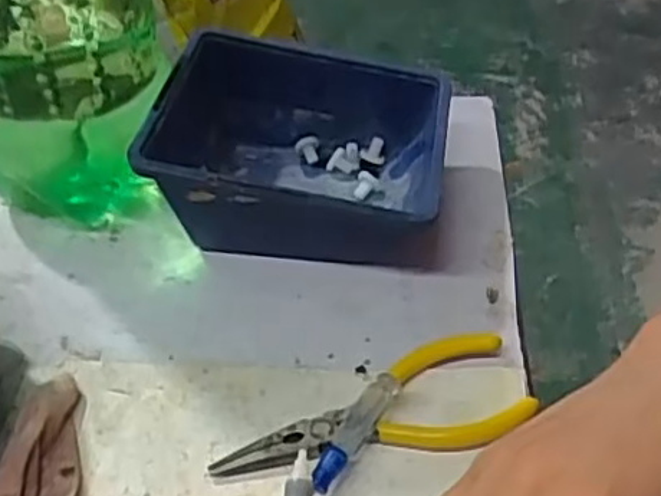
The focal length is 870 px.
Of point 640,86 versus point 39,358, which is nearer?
point 39,358

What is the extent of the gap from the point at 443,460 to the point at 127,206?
217 millimetres

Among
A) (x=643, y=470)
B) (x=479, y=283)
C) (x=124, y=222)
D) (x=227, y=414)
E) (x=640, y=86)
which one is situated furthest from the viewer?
(x=640, y=86)

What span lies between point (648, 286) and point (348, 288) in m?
1.002

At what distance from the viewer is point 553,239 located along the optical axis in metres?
1.371

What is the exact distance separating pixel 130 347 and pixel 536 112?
1280mm

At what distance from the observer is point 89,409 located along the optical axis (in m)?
0.367

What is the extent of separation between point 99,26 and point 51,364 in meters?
0.148

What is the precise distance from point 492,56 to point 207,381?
1.396 metres

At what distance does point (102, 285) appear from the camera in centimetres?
42.0

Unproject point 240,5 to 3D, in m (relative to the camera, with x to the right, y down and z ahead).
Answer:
(-0.064, -0.173, 0.615)

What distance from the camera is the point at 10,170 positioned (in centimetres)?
42.6

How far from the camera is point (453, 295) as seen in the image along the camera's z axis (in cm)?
40.7

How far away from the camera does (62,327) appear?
399 millimetres

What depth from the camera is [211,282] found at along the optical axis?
42.1cm

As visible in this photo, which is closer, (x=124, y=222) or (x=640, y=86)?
(x=124, y=222)

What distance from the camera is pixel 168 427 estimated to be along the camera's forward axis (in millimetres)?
359

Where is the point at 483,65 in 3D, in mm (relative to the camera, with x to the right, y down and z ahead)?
(294, -351, 1647)

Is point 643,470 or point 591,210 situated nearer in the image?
point 643,470

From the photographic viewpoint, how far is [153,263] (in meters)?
0.429

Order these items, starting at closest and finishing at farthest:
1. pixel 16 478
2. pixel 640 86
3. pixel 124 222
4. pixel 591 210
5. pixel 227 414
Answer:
1. pixel 16 478
2. pixel 227 414
3. pixel 124 222
4. pixel 591 210
5. pixel 640 86

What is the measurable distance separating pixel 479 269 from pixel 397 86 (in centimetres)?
11.1

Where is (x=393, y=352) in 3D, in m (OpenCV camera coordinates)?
(0.027, 0.046, 0.382)
